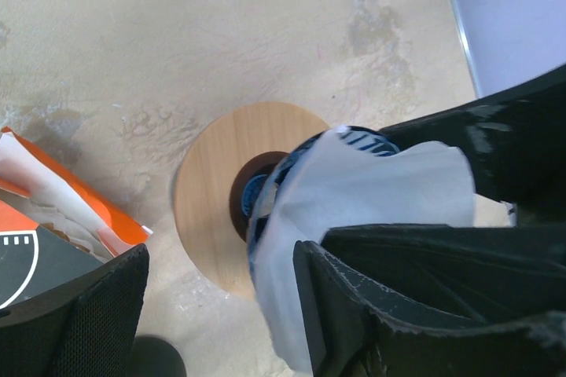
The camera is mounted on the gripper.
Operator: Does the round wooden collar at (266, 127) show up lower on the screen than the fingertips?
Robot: No.
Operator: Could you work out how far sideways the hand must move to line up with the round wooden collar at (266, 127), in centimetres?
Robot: 2.0 centimetres right, more or less.
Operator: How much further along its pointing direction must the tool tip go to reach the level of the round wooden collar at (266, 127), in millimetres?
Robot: That'd be 78 millimetres.
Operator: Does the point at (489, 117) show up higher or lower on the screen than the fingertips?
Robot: The point at (489, 117) is higher in the picture.
